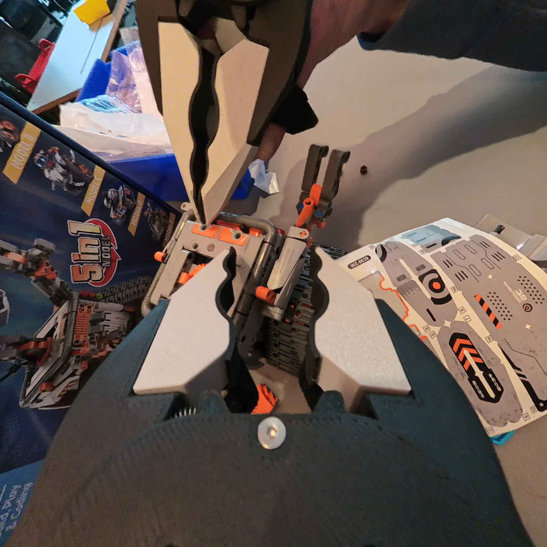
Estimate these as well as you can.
[request] Quick check: how far is the spot at (182,151) from the spot at (94,345)? In cm, please. Roughly is fine. Just the number.
[reply] 20
[request] Quick check: how far is the spot at (212,426) from the spot at (493,257)? In cm, please. Roughly is fine. Just the number.
[reply] 24
[request] Quick check: how far is the spot at (533,234) from the spot at (472,201)? In cm, please. Roughly is fine. Just the number.
[reply] 5
[request] What depth would a depth sensor at the camera report for the spot at (94,345)? In cm, please. Roughly is fine. Just the number.
[reply] 21
[request] the camera and the spot at (212,426) less than 12cm apart? (Y/N)
[reply] Y
